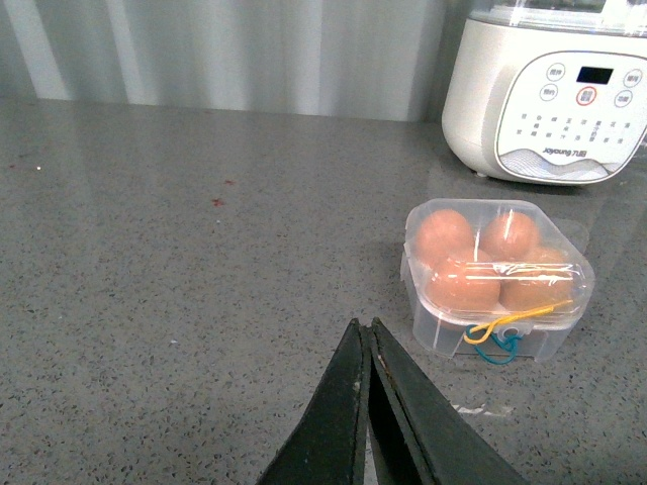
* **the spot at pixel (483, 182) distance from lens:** 48.5 cm
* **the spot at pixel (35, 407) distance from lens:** 20.7 cm
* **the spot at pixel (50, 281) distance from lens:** 29.1 cm
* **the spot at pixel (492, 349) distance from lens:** 24.5 cm
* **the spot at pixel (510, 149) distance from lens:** 43.2 cm
